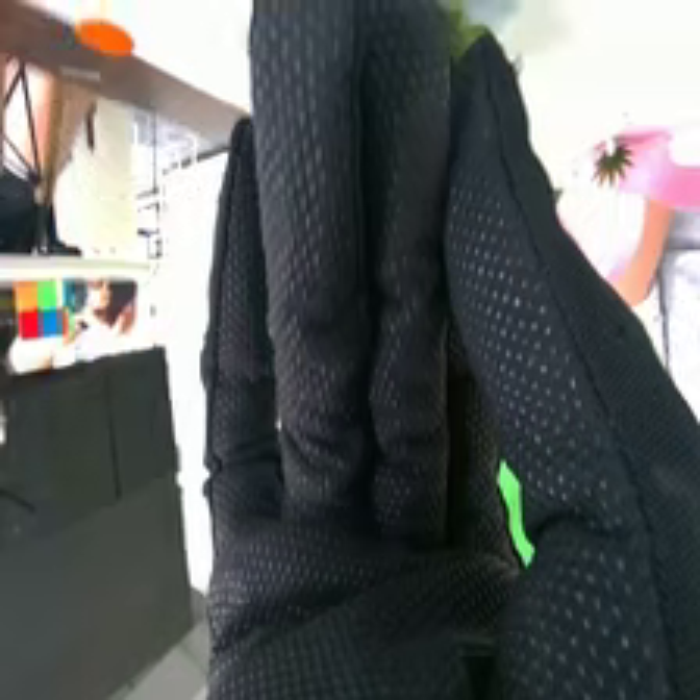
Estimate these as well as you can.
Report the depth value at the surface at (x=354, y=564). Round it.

3 in

